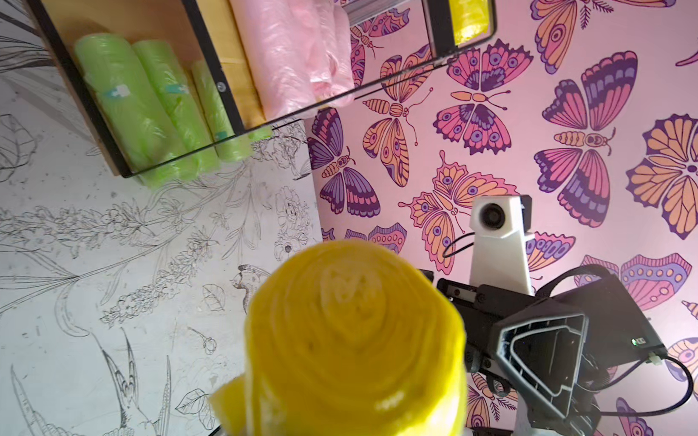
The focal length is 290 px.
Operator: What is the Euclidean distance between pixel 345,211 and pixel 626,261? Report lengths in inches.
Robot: 23.9in
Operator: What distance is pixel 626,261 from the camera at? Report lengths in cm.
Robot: 58.1cm
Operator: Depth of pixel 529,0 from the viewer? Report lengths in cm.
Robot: 63.2cm
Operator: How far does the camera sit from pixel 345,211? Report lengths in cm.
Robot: 78.7cm
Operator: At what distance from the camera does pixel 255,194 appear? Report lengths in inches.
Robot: 20.7in
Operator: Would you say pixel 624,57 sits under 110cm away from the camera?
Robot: yep
